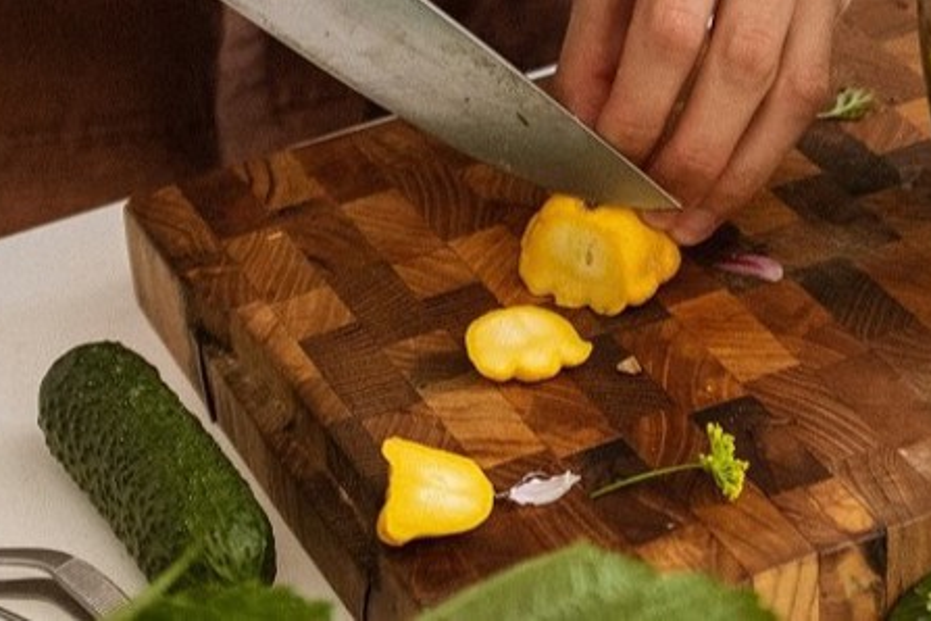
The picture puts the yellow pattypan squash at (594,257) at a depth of 106 cm.
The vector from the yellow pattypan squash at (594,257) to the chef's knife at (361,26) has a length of 9 cm.
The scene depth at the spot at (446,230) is 111 cm.
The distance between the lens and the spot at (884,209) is 112 cm.
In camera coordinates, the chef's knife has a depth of 106 cm.
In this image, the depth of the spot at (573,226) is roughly 107 cm.
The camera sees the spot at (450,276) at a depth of 109 cm.
